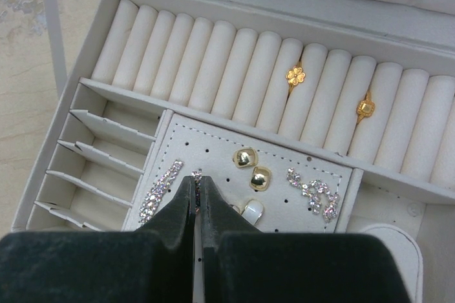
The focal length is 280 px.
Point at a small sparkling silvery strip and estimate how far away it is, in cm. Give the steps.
Pixel: (152, 198)
Endpoints: (139, 222), (175, 160)
Size in the image = sqrt((175 - 139)**2 + (222 - 160)**2) = 72 px
Physical size ~ 4.0 cm
Depth = focal length * physical size / size in the image = 280 * 4.0 / 72 = 15.6 cm
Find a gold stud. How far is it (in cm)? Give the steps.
Pixel: (261, 177)
Endpoints: (258, 190), (263, 167)
Size in the image = sqrt((263 - 258)**2 + (190 - 167)**2) = 24 px
Physical size ~ 1.3 cm
Depth = focal length * physical size / size in the image = 280 * 1.3 / 24 = 15.2 cm
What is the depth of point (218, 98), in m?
0.168
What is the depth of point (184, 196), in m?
0.111
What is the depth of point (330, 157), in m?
0.144
